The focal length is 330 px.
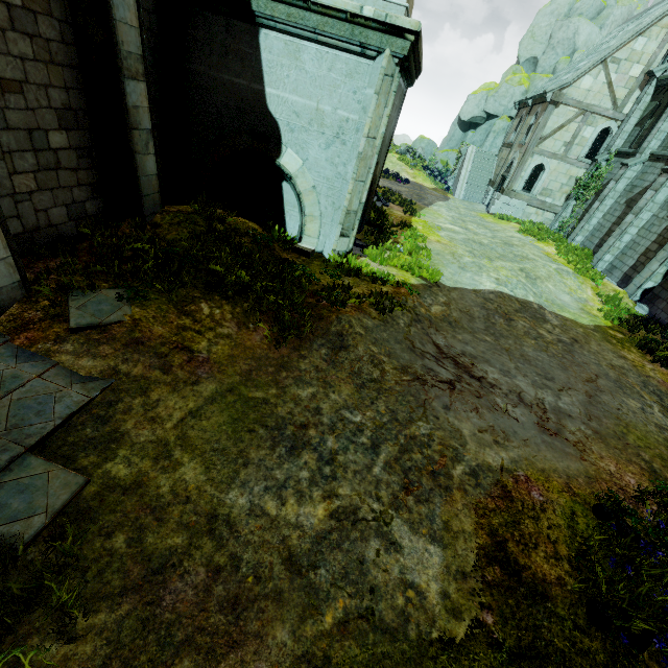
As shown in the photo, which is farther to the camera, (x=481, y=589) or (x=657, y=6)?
(x=657, y=6)

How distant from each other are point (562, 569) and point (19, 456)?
20.0 ft

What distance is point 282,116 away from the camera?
298 inches

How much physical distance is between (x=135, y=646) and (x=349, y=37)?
9.24 meters

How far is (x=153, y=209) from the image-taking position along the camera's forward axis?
23.5 ft

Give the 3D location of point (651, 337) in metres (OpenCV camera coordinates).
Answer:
(10.89, 0.13, 11.45)

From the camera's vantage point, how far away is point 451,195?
28.2 m

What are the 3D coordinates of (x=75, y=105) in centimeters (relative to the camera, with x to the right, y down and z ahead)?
(-449, -396, 580)

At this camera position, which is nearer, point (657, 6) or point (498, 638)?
point (498, 638)

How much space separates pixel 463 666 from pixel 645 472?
498 cm

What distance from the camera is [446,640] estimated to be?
3.06 meters

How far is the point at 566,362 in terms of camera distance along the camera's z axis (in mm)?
8266

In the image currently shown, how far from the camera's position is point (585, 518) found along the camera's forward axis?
456cm

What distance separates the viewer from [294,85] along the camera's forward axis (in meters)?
7.21

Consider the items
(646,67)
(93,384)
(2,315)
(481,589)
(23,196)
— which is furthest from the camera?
(646,67)

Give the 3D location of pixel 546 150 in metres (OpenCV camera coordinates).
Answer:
(13.85, -11.95, 21.78)

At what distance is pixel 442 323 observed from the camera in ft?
26.9

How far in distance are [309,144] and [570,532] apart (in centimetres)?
855

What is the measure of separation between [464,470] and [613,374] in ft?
21.4

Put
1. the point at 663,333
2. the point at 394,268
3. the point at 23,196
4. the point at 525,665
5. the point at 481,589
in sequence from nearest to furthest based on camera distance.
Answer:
1. the point at 525,665
2. the point at 481,589
3. the point at 23,196
4. the point at 394,268
5. the point at 663,333

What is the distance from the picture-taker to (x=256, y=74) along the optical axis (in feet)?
23.9

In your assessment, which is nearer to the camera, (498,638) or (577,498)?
(498,638)

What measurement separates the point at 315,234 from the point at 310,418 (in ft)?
17.8
